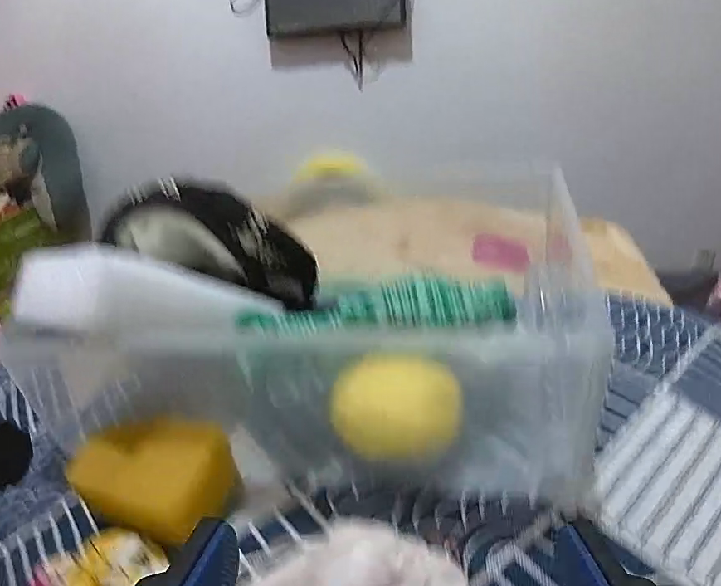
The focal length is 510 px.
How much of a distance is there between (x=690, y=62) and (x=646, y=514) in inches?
64.67

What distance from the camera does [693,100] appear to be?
1291 mm

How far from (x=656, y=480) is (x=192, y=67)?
1666 millimetres

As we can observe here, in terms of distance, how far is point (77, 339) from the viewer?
0.556 feet

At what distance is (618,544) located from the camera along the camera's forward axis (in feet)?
0.47

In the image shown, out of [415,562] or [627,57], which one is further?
[627,57]

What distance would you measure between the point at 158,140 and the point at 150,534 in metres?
1.66

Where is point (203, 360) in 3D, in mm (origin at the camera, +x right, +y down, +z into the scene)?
(-51, 21, 162)

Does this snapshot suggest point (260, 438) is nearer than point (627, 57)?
Yes

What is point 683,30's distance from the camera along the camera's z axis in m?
1.20

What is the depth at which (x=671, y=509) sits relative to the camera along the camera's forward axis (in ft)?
0.48

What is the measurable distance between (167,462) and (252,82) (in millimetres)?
1522

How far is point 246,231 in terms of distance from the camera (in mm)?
249

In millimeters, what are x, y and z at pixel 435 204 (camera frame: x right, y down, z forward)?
(40, -49, 279)

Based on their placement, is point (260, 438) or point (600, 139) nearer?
point (260, 438)

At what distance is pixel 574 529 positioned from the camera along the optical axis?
90mm

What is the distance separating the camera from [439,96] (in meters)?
1.44

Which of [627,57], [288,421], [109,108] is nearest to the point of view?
[288,421]

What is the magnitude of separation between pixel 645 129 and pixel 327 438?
1595 millimetres

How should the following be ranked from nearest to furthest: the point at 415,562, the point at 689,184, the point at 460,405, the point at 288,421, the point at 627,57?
the point at 415,562 → the point at 460,405 → the point at 288,421 → the point at 627,57 → the point at 689,184

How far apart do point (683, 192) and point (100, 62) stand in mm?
1956

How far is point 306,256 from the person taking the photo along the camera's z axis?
0.26 meters

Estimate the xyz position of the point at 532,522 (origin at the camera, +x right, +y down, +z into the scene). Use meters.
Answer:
(0.060, 0.078, 0.158)
